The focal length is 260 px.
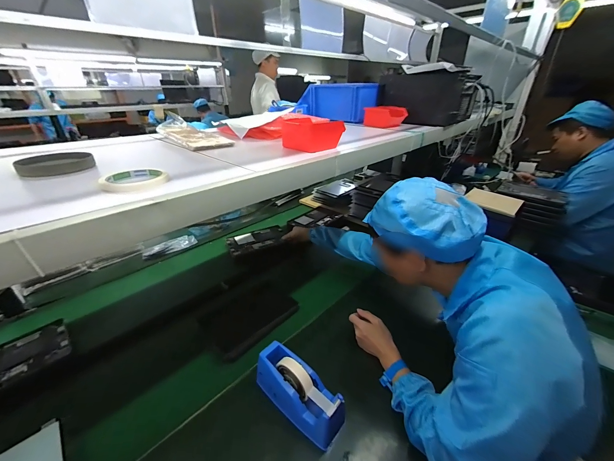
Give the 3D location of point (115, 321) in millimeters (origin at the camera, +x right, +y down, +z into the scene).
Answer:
(-582, 277, 801)

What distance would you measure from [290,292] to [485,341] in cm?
60.0

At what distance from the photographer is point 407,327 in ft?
2.932

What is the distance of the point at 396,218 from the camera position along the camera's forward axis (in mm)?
506

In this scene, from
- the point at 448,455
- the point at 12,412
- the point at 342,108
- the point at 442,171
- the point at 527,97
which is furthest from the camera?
the point at 527,97

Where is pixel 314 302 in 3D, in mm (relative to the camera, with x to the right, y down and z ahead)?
(24, 236, 866)

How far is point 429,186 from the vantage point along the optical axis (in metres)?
0.542

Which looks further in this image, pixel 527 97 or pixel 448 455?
pixel 527 97

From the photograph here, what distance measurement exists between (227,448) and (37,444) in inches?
13.41

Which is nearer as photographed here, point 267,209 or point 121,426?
point 121,426

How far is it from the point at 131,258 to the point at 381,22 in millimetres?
2016

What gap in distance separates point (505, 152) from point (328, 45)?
1.752 m

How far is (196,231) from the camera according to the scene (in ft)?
4.160

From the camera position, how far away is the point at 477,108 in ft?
3.916

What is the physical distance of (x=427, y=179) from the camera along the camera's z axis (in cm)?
57.7

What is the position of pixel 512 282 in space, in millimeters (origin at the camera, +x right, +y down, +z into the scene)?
(383, 97, 490)

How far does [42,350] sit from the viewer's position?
662 mm

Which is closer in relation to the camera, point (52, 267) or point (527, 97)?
point (52, 267)

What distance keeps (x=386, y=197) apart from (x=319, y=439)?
48.9 centimetres

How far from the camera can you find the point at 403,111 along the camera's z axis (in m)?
1.057

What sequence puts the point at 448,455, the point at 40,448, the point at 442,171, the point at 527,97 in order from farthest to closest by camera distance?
the point at 527,97
the point at 442,171
the point at 40,448
the point at 448,455

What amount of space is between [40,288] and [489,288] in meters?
1.323

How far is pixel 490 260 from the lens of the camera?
0.538 m
